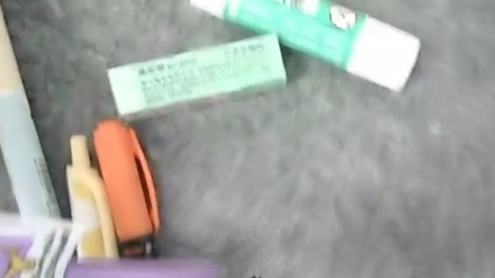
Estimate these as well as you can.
<question>If the orange-capped pen at pixel (124, 166) tows the green eraser at pixel (249, 64) behind it, which way is the pair heading in the image, left or right?</question>
<answer>left</answer>
<question>If the orange-capped pen at pixel (124, 166) were pushed toward the right edge of the photo, would it get horizontally farther from the green eraser at pixel (249, 64)?</question>
<answer>no</answer>
